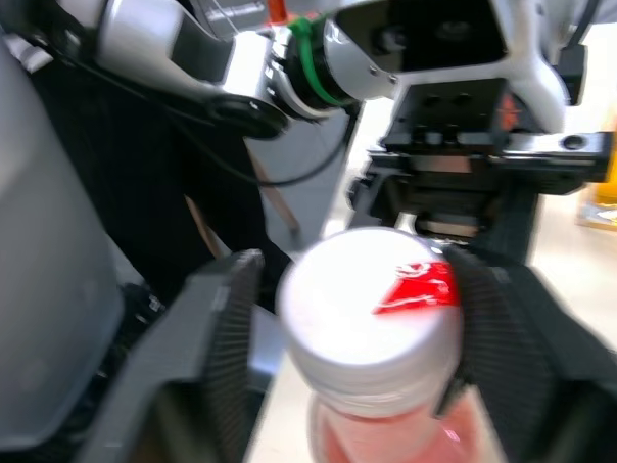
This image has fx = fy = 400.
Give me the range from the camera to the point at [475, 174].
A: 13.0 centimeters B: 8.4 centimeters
A
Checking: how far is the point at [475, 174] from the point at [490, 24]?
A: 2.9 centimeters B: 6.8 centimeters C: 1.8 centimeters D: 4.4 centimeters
D
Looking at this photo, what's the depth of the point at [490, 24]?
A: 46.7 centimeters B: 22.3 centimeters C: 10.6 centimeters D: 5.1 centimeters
C
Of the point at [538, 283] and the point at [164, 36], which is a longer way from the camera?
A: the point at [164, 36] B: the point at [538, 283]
A
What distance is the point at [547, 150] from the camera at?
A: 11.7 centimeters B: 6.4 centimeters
A
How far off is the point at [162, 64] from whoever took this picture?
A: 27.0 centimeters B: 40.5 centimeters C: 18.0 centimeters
A
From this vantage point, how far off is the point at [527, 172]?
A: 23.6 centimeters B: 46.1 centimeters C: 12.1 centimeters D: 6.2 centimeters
C
